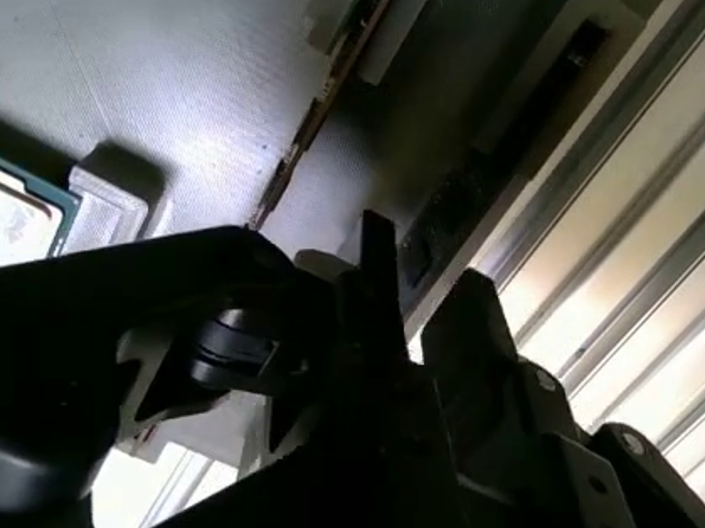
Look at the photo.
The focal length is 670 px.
Point (567, 469) to the ram at (342, 81), how far (centimeters)? Just the number. 8.1
Taking depth into account, what's the distance between point (682, 234) and point (564, 211) (centimeters)? Just the number. 3.2
For this image, determine the depth of the ram at (342, 81). (in centimeters) Just the number. 12.8
is point (86, 476) more distant from the lens than point (682, 234)
True or false? false
What's the range from the camera to point (243, 79) (centimeters)? Just the number. 14.6
